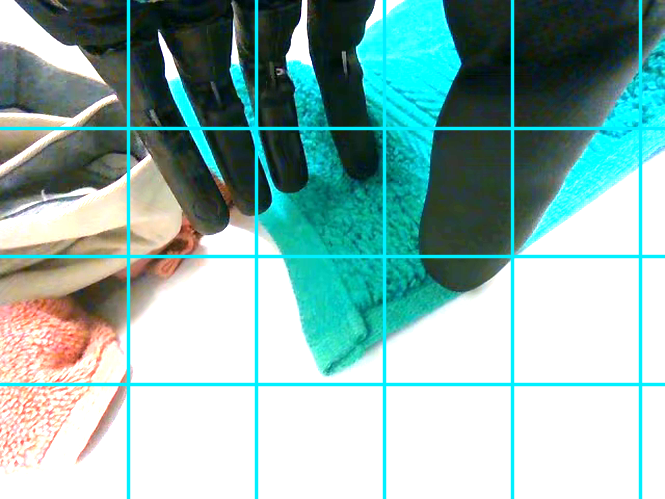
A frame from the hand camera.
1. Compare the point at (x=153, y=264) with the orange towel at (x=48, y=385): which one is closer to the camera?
The orange towel at (x=48, y=385)
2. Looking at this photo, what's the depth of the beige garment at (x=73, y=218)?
About 5.3 inches
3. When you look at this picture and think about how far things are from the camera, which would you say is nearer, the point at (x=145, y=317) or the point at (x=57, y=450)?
The point at (x=57, y=450)
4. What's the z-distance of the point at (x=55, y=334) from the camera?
About 5.9 inches
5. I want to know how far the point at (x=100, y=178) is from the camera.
About 7.0 inches
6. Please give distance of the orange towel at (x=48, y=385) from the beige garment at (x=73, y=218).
About 2.2 inches
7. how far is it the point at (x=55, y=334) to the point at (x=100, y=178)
About 2.7 inches
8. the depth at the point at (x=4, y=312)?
About 6.0 inches
